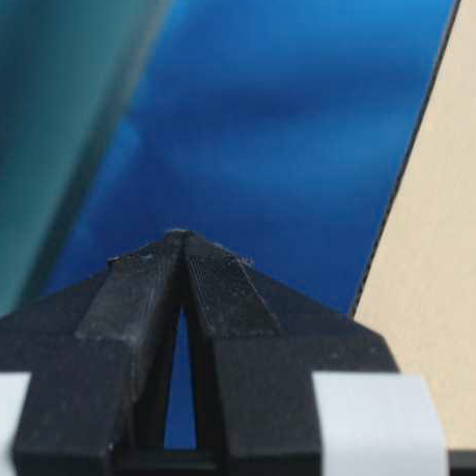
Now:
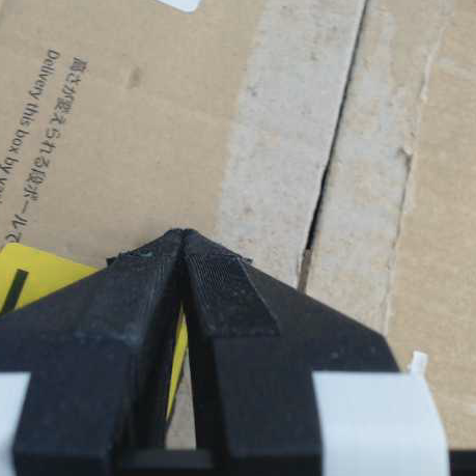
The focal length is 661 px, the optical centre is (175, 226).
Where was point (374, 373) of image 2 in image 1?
on the gripper
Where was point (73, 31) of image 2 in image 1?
out of view
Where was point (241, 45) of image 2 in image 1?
out of view
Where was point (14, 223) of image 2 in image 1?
out of view
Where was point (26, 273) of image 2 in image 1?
out of view
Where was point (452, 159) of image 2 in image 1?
out of view
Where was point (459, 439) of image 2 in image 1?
out of view
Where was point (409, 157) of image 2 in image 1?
out of view
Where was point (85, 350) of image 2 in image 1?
on the gripper
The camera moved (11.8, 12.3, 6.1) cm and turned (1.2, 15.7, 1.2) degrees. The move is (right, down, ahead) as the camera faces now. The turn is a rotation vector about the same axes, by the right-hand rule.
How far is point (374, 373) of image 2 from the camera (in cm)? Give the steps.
Match in image 1: it moves with the camera, so can't triangulate
Depth by eye ≈ 7.2 cm
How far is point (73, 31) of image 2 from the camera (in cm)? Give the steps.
Match in image 1: out of view, so can't triangulate
Depth by eye ≈ 20.8 cm
